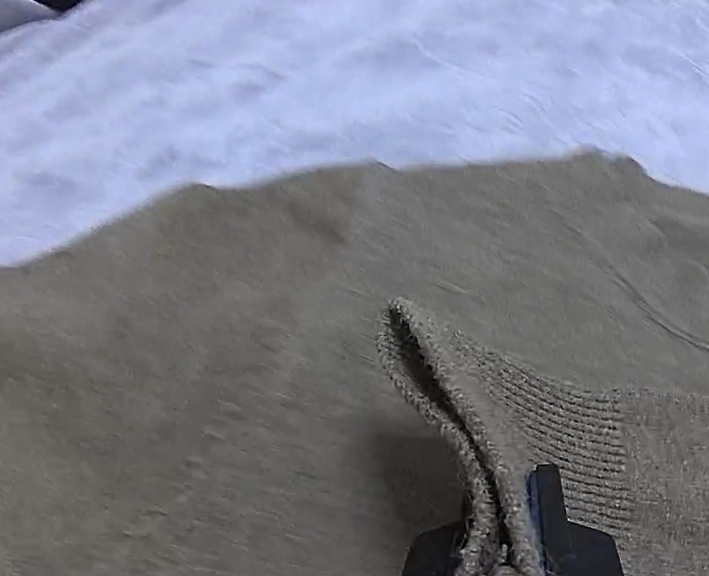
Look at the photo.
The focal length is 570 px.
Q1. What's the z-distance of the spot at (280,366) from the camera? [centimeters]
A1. 17.1 cm

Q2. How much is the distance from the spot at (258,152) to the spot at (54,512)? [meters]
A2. 0.171 m

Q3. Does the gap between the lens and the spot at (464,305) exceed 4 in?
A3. Yes

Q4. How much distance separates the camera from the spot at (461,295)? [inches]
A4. 7.4 in

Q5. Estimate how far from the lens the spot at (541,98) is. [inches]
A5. 10.4 in

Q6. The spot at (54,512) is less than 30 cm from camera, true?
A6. Yes

